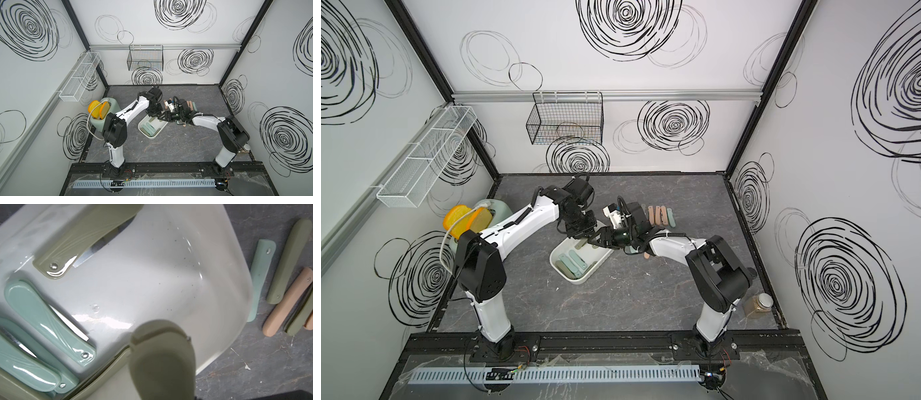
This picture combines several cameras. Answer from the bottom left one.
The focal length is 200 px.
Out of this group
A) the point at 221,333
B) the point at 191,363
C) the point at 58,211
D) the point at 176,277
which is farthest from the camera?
the point at 176,277

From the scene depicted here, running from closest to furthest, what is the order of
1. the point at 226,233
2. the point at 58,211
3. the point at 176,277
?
the point at 226,233 < the point at 58,211 < the point at 176,277

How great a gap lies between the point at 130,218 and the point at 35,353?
0.139m

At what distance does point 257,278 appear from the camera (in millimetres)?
222

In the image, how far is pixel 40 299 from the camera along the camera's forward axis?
0.560 feet

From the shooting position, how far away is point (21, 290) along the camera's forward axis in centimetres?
16.3

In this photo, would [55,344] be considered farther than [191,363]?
Yes

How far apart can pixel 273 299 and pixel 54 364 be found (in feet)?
0.851

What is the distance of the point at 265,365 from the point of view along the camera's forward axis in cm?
31.2

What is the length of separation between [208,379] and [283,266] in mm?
176

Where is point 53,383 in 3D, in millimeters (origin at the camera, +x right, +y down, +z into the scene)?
(-94, 71, 193)

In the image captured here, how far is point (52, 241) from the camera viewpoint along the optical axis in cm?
15.8

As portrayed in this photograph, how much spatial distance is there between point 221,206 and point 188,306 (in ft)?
0.379

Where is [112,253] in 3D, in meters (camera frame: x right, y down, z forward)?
(-0.038, -0.041, 0.177)

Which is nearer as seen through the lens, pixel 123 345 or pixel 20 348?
pixel 20 348

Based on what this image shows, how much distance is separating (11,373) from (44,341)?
0.033 metres

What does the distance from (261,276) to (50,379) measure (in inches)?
9.57

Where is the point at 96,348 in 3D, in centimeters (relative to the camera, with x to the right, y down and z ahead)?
(-6.2, 4.5, 21.4)

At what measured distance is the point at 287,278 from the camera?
235 mm

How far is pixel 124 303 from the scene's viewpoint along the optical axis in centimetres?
19.9

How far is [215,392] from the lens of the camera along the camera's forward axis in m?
0.305

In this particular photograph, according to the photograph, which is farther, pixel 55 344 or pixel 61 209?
pixel 55 344

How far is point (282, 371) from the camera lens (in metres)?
0.333
